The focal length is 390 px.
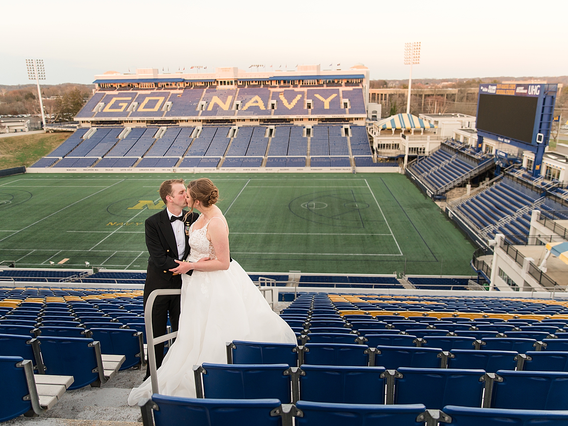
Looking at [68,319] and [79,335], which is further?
[68,319]

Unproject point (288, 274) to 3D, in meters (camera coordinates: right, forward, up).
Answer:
(0.21, 19.71, -3.13)

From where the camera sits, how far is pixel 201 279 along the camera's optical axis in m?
4.20

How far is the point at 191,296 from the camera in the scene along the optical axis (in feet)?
13.6

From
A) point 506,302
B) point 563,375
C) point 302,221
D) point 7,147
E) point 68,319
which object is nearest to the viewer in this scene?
point 563,375

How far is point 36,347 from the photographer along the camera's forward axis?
4631 millimetres

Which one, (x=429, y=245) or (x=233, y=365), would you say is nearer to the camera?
(x=233, y=365)

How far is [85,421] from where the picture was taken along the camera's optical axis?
355 cm

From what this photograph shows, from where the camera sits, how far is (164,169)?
162 ft

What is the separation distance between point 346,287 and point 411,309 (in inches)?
377

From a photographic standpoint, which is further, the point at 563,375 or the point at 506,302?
the point at 506,302

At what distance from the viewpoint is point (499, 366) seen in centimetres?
419

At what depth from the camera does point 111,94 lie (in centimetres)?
6711

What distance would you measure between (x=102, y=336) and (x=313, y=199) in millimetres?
31776

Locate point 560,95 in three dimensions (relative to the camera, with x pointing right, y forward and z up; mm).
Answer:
(46030, 64825, 19563)

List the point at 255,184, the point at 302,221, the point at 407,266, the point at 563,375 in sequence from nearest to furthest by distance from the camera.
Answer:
the point at 563,375 < the point at 407,266 < the point at 302,221 < the point at 255,184

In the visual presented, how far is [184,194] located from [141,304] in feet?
19.0

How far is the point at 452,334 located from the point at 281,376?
3523 mm

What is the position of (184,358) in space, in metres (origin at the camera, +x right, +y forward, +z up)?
(-1.04, 4.01, -1.51)

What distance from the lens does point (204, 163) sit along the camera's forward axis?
165 feet

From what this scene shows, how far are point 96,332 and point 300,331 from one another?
2930 millimetres

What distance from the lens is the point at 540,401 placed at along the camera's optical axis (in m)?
3.26

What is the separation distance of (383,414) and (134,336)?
3919mm
